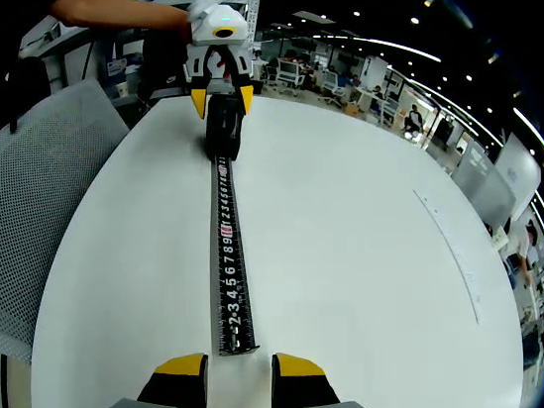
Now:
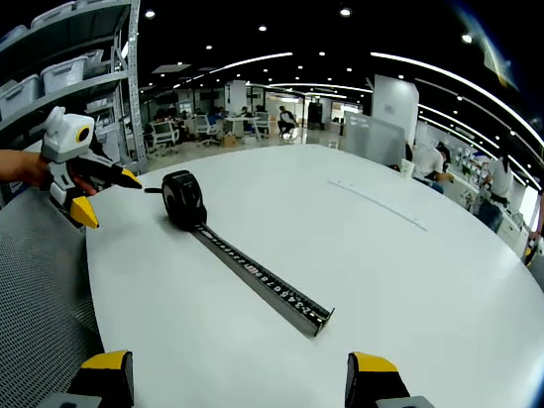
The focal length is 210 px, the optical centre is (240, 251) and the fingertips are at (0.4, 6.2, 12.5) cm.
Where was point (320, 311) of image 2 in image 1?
[247, 336]
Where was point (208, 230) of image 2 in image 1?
[228, 167]
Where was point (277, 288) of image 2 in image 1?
[230, 270]
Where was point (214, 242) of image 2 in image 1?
[221, 181]
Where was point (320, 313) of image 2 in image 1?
[245, 338]
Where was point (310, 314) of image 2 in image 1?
[235, 330]
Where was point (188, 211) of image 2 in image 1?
[217, 138]
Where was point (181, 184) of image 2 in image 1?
[230, 108]
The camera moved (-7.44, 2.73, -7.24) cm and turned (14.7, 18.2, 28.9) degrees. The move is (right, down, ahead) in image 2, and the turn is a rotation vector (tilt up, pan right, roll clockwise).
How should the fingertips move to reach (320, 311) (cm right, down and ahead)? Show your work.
Same point in image 1: (247, 336)
Lens distortion: small
With the camera's turn undone = (247, 336) rotated by (-14.7, -18.2, -28.9) degrees = (240, 407)
Disparity in y = 407 − 311 = 96 px
Pixels from centre = 407 − 251 = 156 px
Depth = (focal length × move down − pixels from centre × move ahead) ÷ disparity = (210 × 2.73 − 156 × (-7.24)) ÷ 96 = (573.3 − (-1129.44)) ÷ 96 = 1702.74 ÷ 96 = 17.7 cm
Right of the camera ≈ 7.4 cm
Down from the camera ≈ 5.5 cm
From the fingertips = (right, down, depth) − fingertips = (7.4, 5.5, 17.7) − (0.4, 6.2, 12.5) = (7.0, -0.7, 5.2) cm
Between the fingers? no
